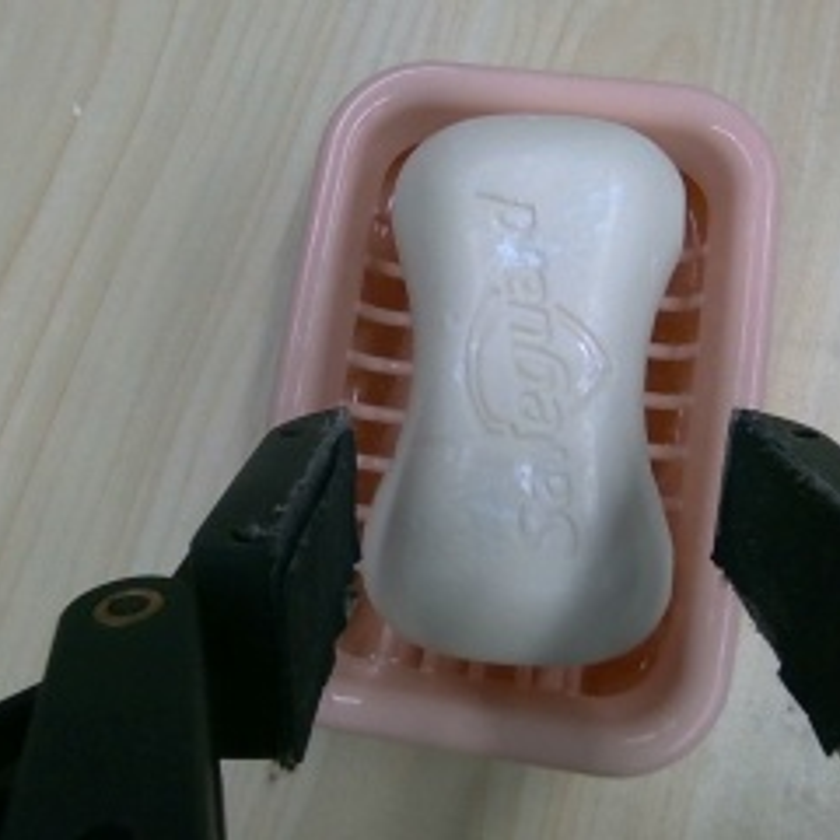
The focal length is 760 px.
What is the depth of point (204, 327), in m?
0.171
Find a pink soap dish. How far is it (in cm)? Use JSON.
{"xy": [610, 719], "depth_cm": 12.7}
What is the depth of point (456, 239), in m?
0.120
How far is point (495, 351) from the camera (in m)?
0.117
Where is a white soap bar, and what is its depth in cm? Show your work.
Pixel: (516, 533)
Edge pixels: (514, 663), (534, 117)
Apparent size = sqrt((534 - 514)^2 + (663 - 117)^2) = 546 px
True size: about 8.8 cm
Distance = focal length * true size / apparent size = 760 * 8.8 / 546 = 12.2 cm
